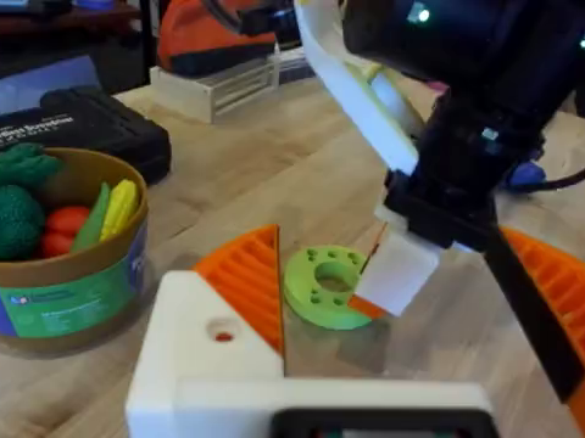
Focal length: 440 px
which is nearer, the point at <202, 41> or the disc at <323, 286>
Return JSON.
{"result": "disc at <323, 286>"}
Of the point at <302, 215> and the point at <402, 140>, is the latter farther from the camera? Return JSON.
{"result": false}
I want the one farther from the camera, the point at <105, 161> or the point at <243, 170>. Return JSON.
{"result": "point at <243, 170>"}
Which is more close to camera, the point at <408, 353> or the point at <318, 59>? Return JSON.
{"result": "point at <318, 59>"}
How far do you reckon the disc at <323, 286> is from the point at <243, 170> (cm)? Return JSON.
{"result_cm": 20.9}
